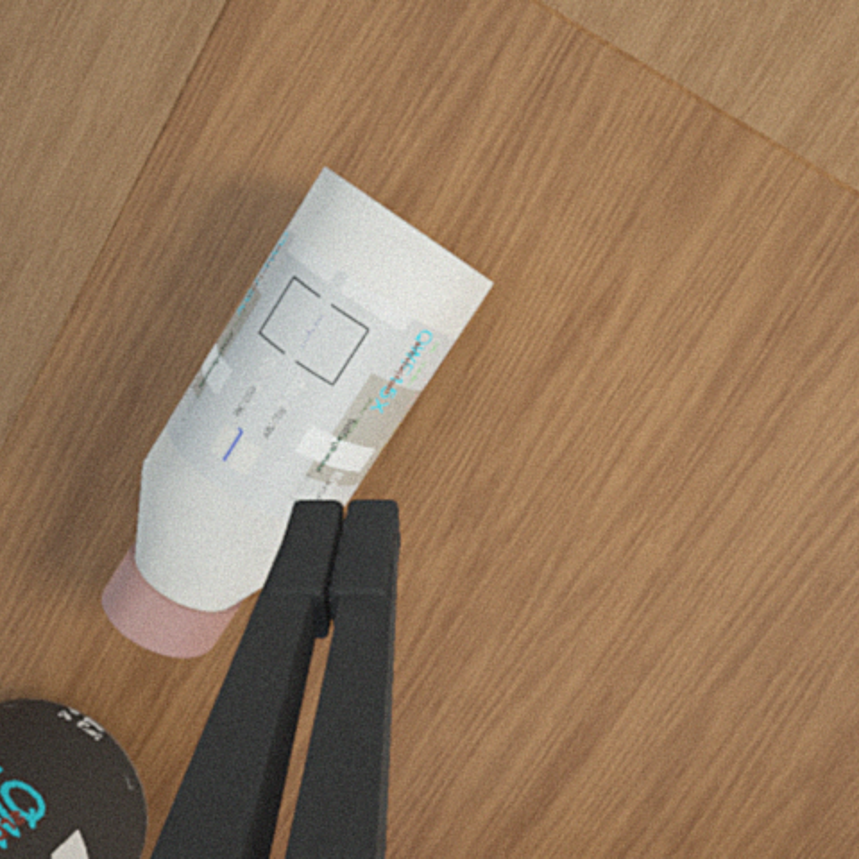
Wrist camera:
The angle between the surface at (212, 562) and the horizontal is 32°.
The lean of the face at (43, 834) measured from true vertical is 0°.
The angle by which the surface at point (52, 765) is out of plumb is 0°.
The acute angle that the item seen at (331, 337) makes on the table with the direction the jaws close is 55°.
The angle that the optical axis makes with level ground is 77°.
